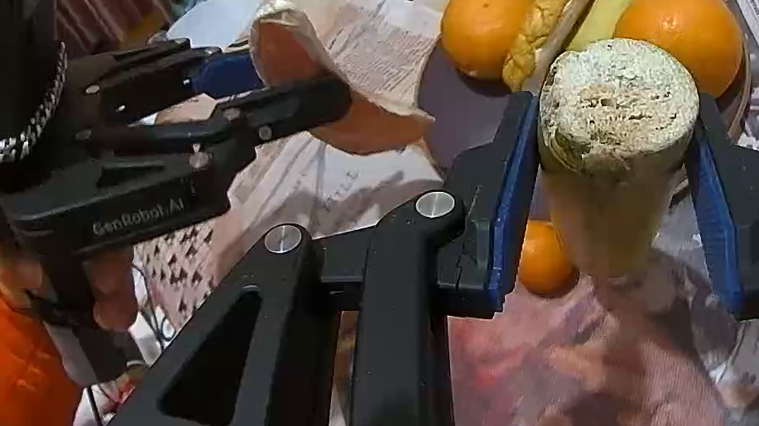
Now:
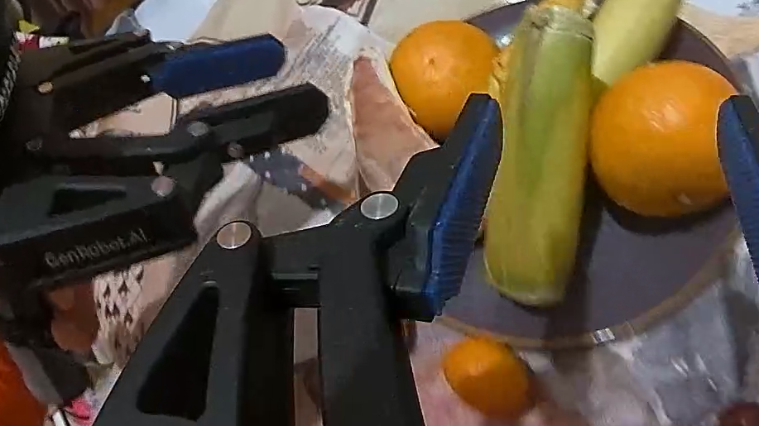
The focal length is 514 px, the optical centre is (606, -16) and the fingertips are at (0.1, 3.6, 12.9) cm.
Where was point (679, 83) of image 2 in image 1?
[678, 0]
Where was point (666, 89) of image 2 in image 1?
[671, 4]
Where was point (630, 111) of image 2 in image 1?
[644, 17]
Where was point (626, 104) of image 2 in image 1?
[640, 14]
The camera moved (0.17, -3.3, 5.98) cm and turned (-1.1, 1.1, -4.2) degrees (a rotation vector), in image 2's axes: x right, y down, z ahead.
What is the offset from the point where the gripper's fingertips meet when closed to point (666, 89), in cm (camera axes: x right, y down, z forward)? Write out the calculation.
In image 1: (671, 4)
Lens distortion: small
With the camera's turn undone = (671, 4) rotated by (1.1, -1.1, 4.2) degrees = (660, -2)
Disparity in y = -2 - 89 = -91 px
Pixels from centre = -2 - (-16) = 14 px
Depth = (focal length * move down - pixels from centre * move ahead) / disparity = (514 * (-3.3) - 14 * 5.98) / (-91) = (-1696.2 - 83.72) / (-91) = -1779.92 / (-91) = 19.6 cm
Right of the camera = (x - centre x) * depth / focal length = (666 - 606) * 19.6 / 514 = 2.3 cm
Down from the camera = (y - centre y) * depth / focal length = (89 - (-16)) * 19.6 / 514 = 4.0 cm
From the fingertips = (right, down, depth) - fingertips = (2.3, 4.0, 19.6) - (0.1, 3.6, 12.9) = (2.2, 0.4, 6.7) cm
Would closing now pinch that exact spot? no
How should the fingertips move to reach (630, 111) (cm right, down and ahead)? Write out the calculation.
In image 1: (644, 17)
Lens distortion: small
With the camera's turn undone = (644, 17) rotated by (1.1, -1.1, 4.2) degrees = (632, 9)
Disparity in y = 9 - 111 = -102 px
Pixels from centre = 9 - (-16) = 25 px
Depth = (focal length * move down - pixels from centre * move ahead) / disparity = (514 * (-3.3) - 25 * 5.98) / (-102) = (-1696.2 - 149.5) / (-102) = -1845.7 / (-102) = 18.1 cm
Right of the camera = (x - centre x) * depth / focal length = (630 - 606) * 18.1 / 514 = 0.8 cm
Down from the camera = (y - centre y) * depth / focal length = (111 - (-16)) * 18.1 / 514 = 4.5 cm
From the fingertips = (right, down, depth) - fingertips = (0.8, 4.5, 18.1) - (0.1, 3.6, 12.9) = (0.7, 0.9, 5.2) cm
Would closing now pinch that exact spot? no
